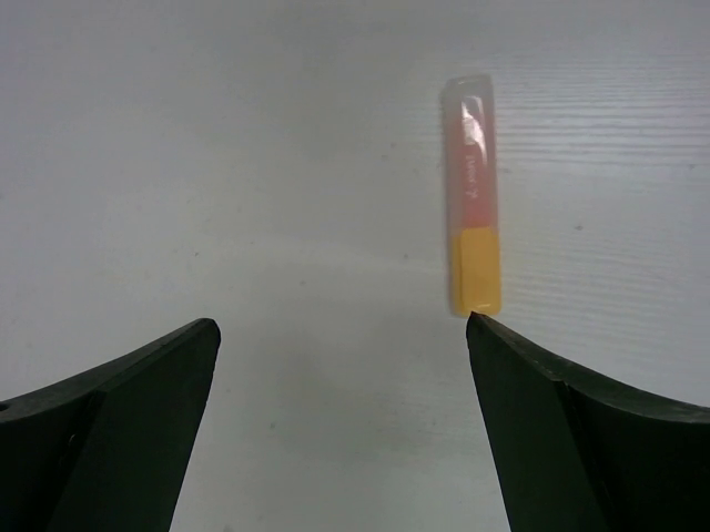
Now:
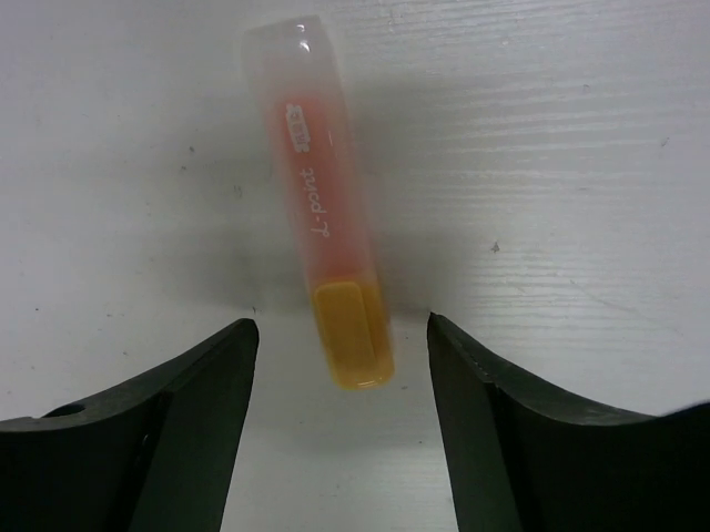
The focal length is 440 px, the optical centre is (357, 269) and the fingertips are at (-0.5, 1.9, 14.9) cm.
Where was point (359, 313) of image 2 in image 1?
[489, 251]
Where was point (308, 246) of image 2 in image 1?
[460, 205]
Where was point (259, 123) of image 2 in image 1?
[440, 132]
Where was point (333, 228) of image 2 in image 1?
[479, 193]
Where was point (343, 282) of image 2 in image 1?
[480, 229]
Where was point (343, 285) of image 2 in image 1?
[480, 230]
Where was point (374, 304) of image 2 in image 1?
[496, 251]
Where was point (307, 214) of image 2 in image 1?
[464, 182]
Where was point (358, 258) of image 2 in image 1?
[491, 216]
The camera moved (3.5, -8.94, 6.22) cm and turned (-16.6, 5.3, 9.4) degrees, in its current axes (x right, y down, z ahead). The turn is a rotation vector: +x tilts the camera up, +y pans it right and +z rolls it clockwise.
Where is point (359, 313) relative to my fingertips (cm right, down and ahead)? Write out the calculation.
Same point in image 1: (489, 251)
Lens distortion: small
With the camera's turn undone = (489, 251) rotated by (16.6, -5.3, -9.4) degrees = (437, 101)
Disparity in y = 101 - 313 = -212 px
Pixels from centre = 101 - 269 = -168 px
Depth = (focal length * move down - pixels from centre * move ahead) / disparity = (440 * (-8.94) - (-168) * 6.22) / (-212) = (-3933.6 - (-1044.96)) / (-212) = -2888.64 / (-212) = 13.6 cm
Right of the camera = (x - centre x) * depth / focal length = (359 - 357) * 13.6 / 440 = 0.1 cm
Down from the camera = (y - centre y) * depth / focal length = (313 - 269) * 13.6 / 440 = 1.4 cm
From the fingertips = (right, down, depth) - fingertips = (0.1, 1.4, 13.6) - (-0.5, 1.9, 14.9) = (0.6, -0.5, -1.3) cm
Between the fingers? maybe
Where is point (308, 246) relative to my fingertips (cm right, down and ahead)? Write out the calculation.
Same point in image 1: (460, 205)
Lens distortion: small
With the camera's turn undone = (460, 205) rotated by (16.6, -5.3, -9.4) degrees = (402, 53)
Disparity in y = 53 - 246 = -193 px
Pixels from centre = 53 - 269 = -216 px
Depth = (focal length * move down - pixels from centre * move ahead) / disparity = (440 * (-8.94) - (-216) * 6.22) / (-193) = (-3933.6 - (-1343.52)) / (-193) = -2590.08 / (-193) = 13.4 cm
Right of the camera = (x - centre x) * depth / focal length = (308 - 357) * 13.4 / 440 = -1.5 cm
Down from the camera = (y - centre y) * depth / focal length = (246 - 269) * 13.4 / 440 = -0.7 cm
From the fingertips = (right, down, depth) - fingertips = (-1.5, -0.7, 13.4) - (-0.5, 1.9, 14.9) = (-1.0, -2.6, -1.5) cm
Between the fingers? no
